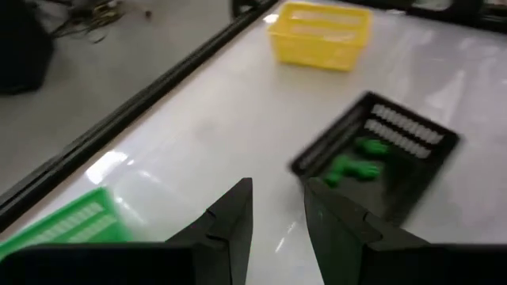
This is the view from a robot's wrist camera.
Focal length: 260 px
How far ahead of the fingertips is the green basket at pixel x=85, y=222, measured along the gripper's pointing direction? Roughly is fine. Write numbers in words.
Twelve centimetres
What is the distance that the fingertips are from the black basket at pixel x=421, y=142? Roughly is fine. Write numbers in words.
Twenty-six centimetres
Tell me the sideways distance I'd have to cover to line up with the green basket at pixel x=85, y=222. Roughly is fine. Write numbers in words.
Left: eighteen centimetres
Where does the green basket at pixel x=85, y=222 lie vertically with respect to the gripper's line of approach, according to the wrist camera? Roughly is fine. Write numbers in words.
Down: ten centimetres
